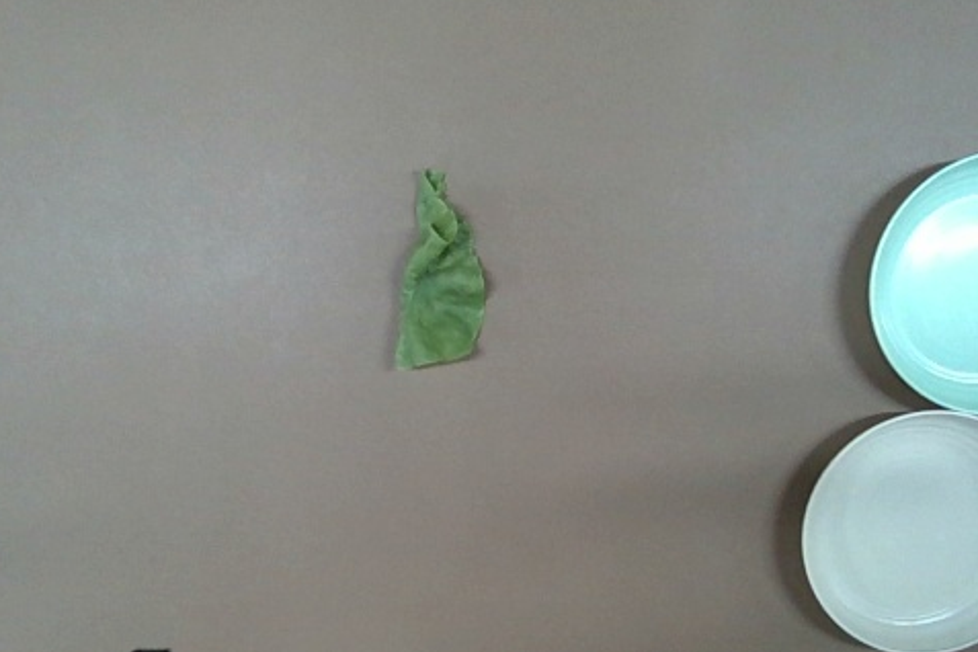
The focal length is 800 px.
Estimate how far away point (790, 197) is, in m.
0.608
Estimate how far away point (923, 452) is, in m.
0.626
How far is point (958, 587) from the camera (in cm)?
63.9
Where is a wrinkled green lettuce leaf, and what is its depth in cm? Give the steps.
Position in the image: (441, 316)
Endpoints: (407, 268), (483, 275)
Size in pixels = sqrt((483 - 407)^2 + (275 - 268)^2) = 76 px
True size: about 5.8 cm
Depth = focal length * true size / size in pixels = 800 * 5.8 / 76 = 61.1 cm
